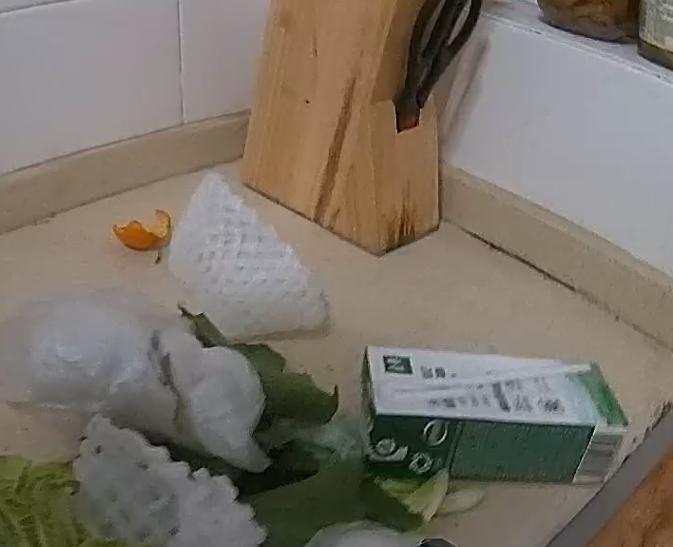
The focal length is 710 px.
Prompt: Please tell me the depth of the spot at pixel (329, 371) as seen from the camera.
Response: Estimated at 39 cm.

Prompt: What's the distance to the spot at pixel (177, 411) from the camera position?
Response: It's roughly 24 cm from the lens.

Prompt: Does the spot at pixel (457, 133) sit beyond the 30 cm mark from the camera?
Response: yep

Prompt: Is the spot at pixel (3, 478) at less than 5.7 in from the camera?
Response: nope

